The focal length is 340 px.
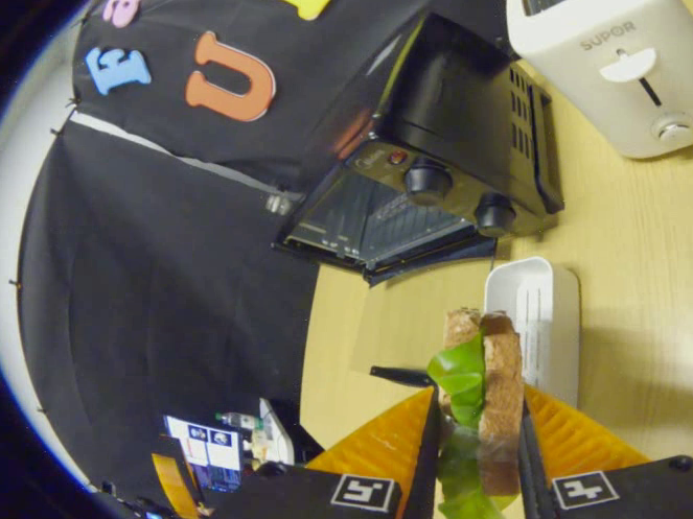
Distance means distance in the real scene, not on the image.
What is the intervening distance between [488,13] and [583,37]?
19.47 inches

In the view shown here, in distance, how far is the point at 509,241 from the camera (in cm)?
31.8

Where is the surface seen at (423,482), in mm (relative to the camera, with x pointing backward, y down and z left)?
(-73, 71, -15)

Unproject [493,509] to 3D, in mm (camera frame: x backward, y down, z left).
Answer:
(-86, 111, -44)

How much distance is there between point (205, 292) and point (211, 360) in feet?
1.061

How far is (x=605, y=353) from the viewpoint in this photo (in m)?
0.187

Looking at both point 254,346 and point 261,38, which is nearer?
point 261,38

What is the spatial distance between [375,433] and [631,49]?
258 mm

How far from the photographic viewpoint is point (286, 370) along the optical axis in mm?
1381

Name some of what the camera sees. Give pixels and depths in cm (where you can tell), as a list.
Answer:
- toaster [617,52]: 11.2 cm
- sandwich [486,397]: 10.2 cm
- white tray [538,324]

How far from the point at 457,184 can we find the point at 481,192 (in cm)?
2.1

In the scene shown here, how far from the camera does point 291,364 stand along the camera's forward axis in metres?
1.388

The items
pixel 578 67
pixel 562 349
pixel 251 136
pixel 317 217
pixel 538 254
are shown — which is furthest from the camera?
pixel 251 136

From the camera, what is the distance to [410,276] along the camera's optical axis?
487mm

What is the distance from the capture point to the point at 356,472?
80 mm

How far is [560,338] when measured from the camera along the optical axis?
0.657 feet

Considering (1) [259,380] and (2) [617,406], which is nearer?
(2) [617,406]

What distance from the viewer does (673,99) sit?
0.117 m
